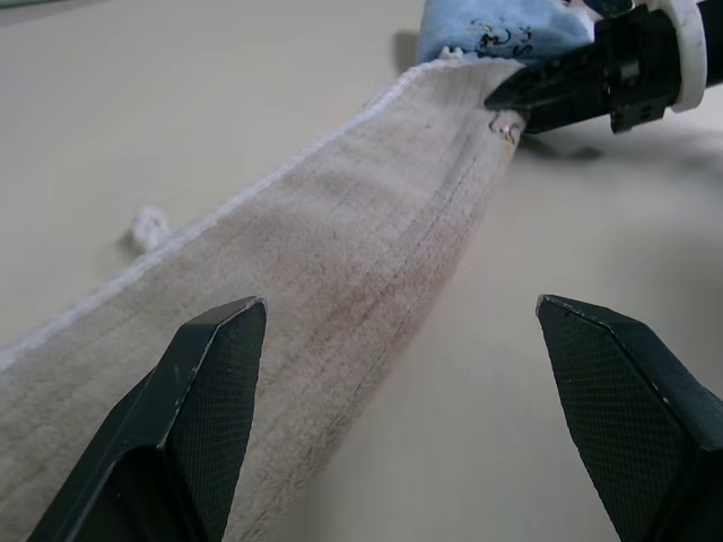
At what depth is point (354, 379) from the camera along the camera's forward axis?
0.506 feet

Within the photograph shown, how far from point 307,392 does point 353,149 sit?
0.474ft

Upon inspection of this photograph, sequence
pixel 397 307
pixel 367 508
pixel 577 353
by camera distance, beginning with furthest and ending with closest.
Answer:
pixel 397 307, pixel 367 508, pixel 577 353

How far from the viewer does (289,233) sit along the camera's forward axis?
190 mm

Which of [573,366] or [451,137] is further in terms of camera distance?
[451,137]

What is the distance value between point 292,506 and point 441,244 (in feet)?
0.41

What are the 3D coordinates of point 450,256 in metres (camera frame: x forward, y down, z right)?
(0.201, -0.007, 0.040)

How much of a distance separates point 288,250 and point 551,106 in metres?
0.20

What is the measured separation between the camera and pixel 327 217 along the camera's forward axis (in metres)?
0.20

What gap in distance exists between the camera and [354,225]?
198 millimetres

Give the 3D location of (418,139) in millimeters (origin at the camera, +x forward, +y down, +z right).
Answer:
(260, -78, 33)

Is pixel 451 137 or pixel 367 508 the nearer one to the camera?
pixel 367 508

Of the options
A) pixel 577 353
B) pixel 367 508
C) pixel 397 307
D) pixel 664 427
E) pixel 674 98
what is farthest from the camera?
pixel 674 98

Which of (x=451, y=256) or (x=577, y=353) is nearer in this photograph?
(x=577, y=353)

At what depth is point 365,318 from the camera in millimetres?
171

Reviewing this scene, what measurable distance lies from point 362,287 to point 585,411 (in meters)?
0.10

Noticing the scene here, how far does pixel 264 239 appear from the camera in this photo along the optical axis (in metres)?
0.19

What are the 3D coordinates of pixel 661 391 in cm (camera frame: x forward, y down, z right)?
(6.3, 1.7, 4.3)

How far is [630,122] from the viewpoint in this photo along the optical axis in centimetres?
26.5

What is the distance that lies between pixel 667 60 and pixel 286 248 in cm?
23.1

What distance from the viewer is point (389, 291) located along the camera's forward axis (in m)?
0.18

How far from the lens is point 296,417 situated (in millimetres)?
142

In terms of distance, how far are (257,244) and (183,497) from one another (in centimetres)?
13.4
